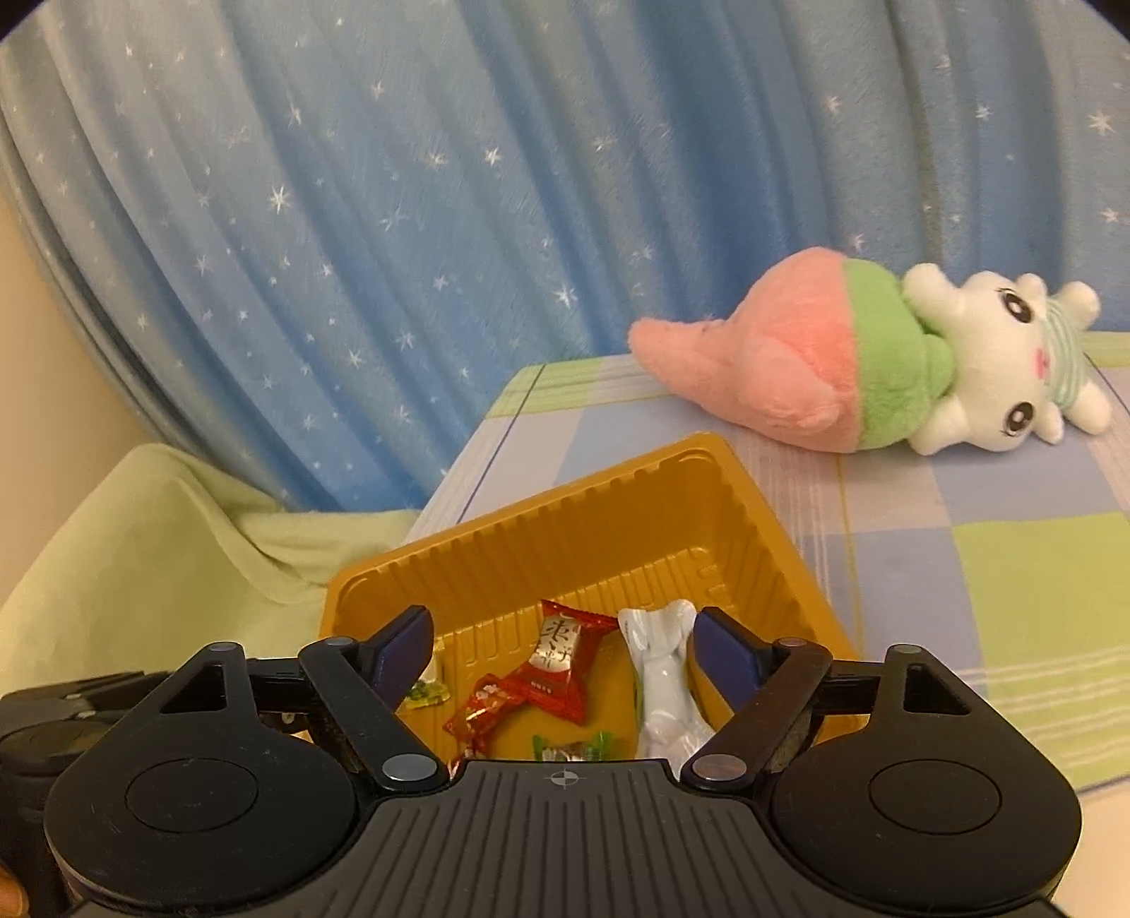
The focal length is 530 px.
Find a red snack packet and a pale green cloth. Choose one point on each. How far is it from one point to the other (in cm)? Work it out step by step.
Red snack packet: at (551, 680), depth ≈ 27.1 cm
Pale green cloth: at (174, 559), depth ≈ 87.9 cm
Gap in the image plane ≈ 80.5 cm
Depth gap = 87.9 - 27.1 = 60.8 cm
Distance = √(gap in the image plane² + depth gap²) = √(80.5² + 60.8²) = 100.9 cm
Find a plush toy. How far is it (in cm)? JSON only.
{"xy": [833, 355], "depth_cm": 27.1}
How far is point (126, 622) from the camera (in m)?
0.766
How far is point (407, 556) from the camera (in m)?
0.327
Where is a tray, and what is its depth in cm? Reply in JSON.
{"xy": [661, 527], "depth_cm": 32.4}
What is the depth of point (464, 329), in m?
0.667
